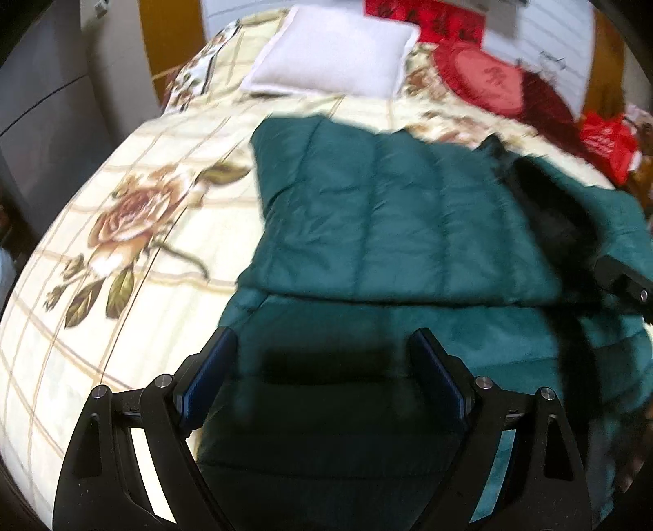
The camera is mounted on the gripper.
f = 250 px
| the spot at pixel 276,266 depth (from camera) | 13.3 cm. |
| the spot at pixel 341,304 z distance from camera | 12.7 cm. |
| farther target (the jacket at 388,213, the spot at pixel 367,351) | The jacket at 388,213. |
